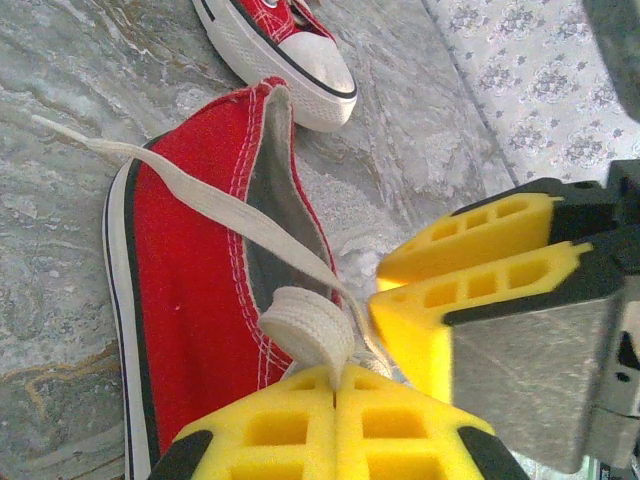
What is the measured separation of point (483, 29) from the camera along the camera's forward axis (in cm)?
65.5

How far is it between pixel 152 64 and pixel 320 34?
4.11 inches

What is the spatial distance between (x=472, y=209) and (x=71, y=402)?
151 mm

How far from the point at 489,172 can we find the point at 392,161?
0.844 ft

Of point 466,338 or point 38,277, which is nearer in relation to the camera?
point 466,338

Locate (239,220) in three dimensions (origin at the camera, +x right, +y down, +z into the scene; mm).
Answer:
(-25, -6, 117)

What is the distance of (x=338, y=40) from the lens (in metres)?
0.355

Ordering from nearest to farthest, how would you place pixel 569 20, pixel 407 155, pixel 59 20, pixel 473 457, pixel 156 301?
1. pixel 473 457
2. pixel 156 301
3. pixel 59 20
4. pixel 407 155
5. pixel 569 20

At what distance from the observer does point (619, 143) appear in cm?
57.9

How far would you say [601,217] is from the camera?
0.120 m

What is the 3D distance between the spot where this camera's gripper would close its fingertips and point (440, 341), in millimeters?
30

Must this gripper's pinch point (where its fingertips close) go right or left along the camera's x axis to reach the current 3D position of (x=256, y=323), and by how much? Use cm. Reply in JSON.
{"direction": "left", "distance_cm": 2.0}

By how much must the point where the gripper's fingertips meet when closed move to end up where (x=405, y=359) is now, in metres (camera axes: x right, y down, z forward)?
(0.023, 0.000, 0.023)

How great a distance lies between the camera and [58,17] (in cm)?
16.7

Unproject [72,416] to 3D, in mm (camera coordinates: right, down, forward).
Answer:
(-78, 54, 120)

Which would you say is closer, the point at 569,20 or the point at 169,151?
the point at 169,151

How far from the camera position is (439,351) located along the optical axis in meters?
0.100

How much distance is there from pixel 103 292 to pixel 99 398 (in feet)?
0.117

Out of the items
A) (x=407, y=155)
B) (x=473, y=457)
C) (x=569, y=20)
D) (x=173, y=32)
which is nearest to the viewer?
(x=473, y=457)

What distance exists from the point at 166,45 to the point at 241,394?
184mm

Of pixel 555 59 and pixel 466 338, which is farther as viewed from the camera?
pixel 555 59

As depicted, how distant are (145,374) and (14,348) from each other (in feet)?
0.134

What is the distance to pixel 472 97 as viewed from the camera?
65.1 centimetres

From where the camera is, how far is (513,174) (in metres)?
0.675

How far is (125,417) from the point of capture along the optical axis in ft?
0.419

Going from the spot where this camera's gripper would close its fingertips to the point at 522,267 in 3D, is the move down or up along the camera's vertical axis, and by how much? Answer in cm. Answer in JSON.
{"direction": "up", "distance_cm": 2.8}

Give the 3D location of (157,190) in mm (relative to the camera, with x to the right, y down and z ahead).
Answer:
(-54, -16, 127)
